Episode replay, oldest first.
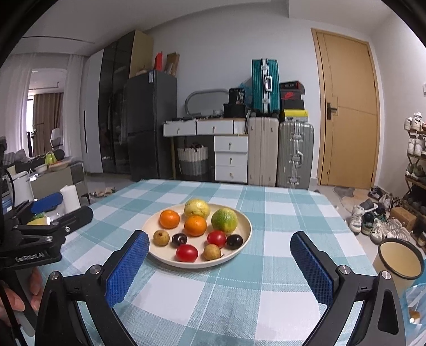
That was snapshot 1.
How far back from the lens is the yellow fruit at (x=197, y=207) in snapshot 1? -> about 33.1cm
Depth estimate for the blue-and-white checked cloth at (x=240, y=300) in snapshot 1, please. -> about 16.3cm
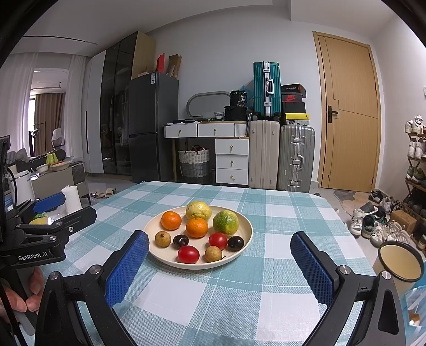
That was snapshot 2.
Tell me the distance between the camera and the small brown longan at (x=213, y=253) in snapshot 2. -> about 23.0cm
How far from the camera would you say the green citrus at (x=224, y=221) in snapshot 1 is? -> about 28.1cm
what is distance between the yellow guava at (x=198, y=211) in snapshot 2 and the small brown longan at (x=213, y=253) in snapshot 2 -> about 11.4cm
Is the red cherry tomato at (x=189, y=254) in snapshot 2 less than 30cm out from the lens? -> yes
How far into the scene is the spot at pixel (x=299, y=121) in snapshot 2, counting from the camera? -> about 153.3cm
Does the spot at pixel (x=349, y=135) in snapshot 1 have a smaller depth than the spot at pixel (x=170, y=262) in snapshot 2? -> no
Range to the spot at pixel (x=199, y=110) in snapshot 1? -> about 213.9cm
